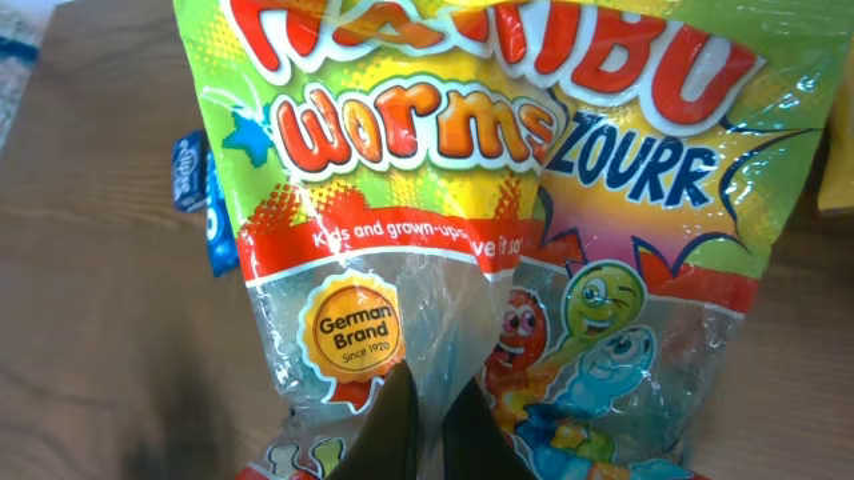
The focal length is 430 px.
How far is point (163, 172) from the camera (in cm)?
47.6
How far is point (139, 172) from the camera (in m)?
0.495
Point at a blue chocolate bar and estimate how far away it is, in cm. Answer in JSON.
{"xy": [188, 152], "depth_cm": 43.0}
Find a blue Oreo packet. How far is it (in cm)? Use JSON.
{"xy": [220, 238], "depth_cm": 35.8}
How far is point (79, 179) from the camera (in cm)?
54.7
